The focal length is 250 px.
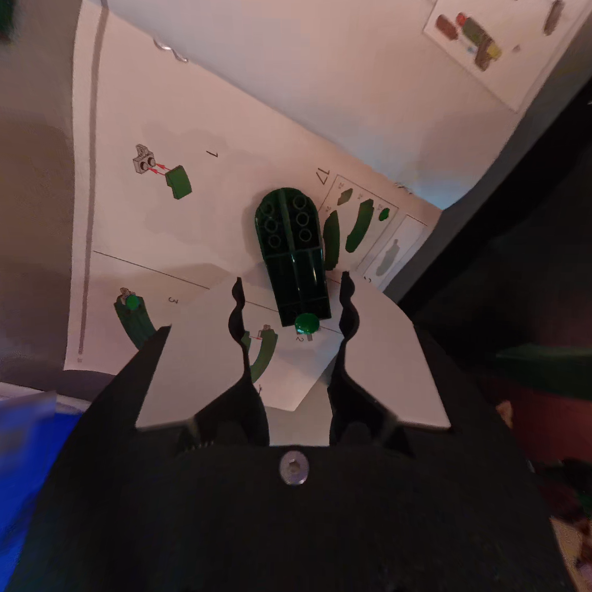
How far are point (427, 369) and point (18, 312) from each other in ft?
0.721

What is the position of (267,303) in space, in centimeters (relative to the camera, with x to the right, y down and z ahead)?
(-1.9, 0.5, 16.2)

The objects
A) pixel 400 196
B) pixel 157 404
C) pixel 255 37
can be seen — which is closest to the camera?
pixel 157 404

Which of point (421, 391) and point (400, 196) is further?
point (400, 196)

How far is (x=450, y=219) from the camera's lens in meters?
0.143

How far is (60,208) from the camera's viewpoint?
122 millimetres

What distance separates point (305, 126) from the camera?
0.112 metres

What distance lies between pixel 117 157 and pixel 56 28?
0.138ft

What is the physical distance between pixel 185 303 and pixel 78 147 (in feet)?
0.289

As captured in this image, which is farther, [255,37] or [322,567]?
[255,37]

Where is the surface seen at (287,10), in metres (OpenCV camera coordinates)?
(-0.003, -0.107, 0.093)

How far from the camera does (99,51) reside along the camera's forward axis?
0.094m

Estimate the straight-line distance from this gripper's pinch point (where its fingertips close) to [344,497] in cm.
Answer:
10.9

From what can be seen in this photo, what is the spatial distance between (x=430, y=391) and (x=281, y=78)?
12.9cm

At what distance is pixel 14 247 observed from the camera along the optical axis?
0.130 m

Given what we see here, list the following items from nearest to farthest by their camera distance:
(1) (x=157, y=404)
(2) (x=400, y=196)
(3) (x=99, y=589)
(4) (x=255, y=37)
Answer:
(3) (x=99, y=589) < (1) (x=157, y=404) < (4) (x=255, y=37) < (2) (x=400, y=196)

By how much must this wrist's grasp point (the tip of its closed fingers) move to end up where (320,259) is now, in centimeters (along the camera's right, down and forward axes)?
(1.5, -0.9, -1.0)

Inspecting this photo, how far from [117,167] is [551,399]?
0.654 feet

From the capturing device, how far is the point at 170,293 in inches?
5.98

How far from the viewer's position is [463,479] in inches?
2.02

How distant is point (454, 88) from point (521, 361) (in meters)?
0.122

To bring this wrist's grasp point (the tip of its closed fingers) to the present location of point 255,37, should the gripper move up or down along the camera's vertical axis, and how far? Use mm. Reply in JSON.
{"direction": "up", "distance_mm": 89}

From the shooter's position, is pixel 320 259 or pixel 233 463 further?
pixel 320 259

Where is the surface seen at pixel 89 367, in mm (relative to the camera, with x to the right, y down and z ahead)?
(-147, 51, 177)

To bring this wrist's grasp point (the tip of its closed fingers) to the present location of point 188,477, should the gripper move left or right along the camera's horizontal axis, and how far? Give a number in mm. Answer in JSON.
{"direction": "left", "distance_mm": 19}

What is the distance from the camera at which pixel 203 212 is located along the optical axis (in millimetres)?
129

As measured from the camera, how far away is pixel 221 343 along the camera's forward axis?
0.272ft
